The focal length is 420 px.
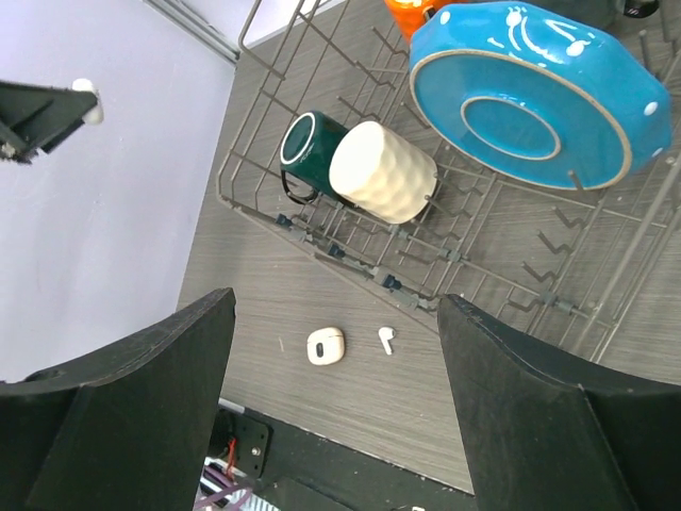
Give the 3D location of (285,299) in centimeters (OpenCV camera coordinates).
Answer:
(-8.4, 6.6, 62.0)

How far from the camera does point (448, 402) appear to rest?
0.428 metres

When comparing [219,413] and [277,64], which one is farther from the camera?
[277,64]

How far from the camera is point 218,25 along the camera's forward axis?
0.910m

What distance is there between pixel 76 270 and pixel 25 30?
0.405m

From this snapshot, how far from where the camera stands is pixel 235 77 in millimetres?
909

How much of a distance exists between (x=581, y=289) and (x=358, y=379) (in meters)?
0.265

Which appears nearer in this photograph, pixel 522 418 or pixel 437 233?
pixel 522 418

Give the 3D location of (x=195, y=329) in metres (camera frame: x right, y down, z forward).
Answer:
(-0.040, 0.020, 0.114)

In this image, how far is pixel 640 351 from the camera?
339 millimetres

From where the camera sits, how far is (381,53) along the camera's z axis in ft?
2.057

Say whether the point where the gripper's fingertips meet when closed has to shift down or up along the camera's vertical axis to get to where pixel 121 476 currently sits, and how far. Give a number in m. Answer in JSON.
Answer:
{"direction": "down", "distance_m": 0.024}

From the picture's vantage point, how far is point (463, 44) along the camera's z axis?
25.5cm

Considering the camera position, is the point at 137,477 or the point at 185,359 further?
the point at 185,359

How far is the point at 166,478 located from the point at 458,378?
84mm

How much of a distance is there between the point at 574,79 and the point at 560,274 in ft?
0.707

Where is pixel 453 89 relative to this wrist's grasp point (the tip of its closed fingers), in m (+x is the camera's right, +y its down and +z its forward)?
(0.086, -0.141, 0.159)

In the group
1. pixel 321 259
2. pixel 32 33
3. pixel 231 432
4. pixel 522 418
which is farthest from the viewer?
pixel 32 33

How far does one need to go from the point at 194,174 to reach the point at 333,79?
1.316 ft

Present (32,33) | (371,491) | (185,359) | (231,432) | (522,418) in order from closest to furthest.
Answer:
1. (522,418)
2. (185,359)
3. (371,491)
4. (231,432)
5. (32,33)

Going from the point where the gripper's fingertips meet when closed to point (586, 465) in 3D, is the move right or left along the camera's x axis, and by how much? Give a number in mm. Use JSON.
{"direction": "right", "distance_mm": 40}

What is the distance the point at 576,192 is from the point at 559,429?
392 mm

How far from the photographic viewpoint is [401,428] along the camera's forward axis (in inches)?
17.81

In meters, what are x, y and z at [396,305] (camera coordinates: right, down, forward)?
(0.065, 0.059, 0.498)

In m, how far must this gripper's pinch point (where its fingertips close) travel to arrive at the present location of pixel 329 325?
0.413

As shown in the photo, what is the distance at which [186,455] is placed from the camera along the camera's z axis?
108mm

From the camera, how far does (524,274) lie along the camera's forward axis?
16.28 inches
